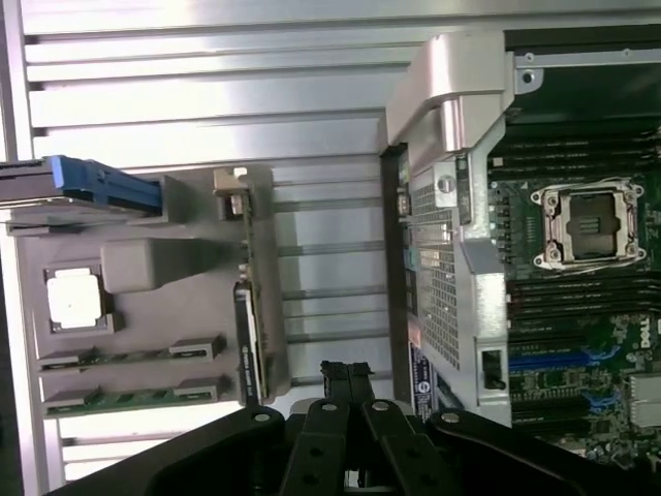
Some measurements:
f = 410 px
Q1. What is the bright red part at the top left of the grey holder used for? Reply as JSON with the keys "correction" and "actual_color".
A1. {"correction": "The part at the top left of the grey holder is not red, and its use can't be told for sure from the photo.", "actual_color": "blue"}

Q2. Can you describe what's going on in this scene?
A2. A robot's dark gripper points down at a ridged metal work surface. On the left, a grey holder carries several computer parts, including a square chip and green circuit boards. On the right is an open metal computer case with its circuit board exposed.

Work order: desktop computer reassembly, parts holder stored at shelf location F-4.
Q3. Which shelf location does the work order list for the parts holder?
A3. The parts holder is listed at shelf location F-4.

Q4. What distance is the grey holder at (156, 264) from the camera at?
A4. Depth: 8.8 inches.

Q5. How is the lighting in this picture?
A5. Bright, with some overexposed glare

